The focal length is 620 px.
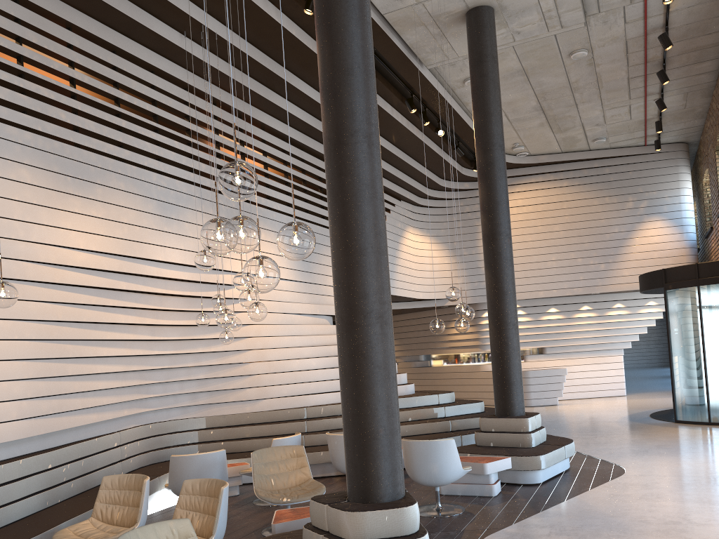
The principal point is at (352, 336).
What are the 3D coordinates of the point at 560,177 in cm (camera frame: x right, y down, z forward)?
(514, -391, 1527)

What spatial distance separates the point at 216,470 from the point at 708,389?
8603 millimetres

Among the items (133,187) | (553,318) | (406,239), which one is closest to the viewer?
(133,187)

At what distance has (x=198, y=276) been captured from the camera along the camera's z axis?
7896 mm

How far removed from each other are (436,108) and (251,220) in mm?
9388

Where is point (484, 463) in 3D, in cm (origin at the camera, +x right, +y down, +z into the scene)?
(142, 137, 667)

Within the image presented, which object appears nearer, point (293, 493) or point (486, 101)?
point (293, 493)

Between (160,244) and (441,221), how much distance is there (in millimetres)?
9962

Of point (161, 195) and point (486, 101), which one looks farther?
point (486, 101)

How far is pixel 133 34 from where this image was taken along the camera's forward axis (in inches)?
275

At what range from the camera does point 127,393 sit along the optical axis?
7.44 m

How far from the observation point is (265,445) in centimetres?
864

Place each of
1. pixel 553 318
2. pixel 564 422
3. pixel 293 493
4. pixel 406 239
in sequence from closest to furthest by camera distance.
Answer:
pixel 293 493
pixel 564 422
pixel 406 239
pixel 553 318

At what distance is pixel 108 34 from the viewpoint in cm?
676

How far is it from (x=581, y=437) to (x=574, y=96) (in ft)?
20.7

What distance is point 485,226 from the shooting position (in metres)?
7.99

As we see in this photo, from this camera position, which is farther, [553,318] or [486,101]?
[553,318]

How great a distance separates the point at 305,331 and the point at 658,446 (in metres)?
5.52

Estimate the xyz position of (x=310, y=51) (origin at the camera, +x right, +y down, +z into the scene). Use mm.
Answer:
(-564, -3864, 8394)

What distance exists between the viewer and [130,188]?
22.5 feet

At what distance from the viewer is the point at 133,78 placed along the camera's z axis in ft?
23.8

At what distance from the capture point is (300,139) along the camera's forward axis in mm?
10337

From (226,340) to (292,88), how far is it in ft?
13.7
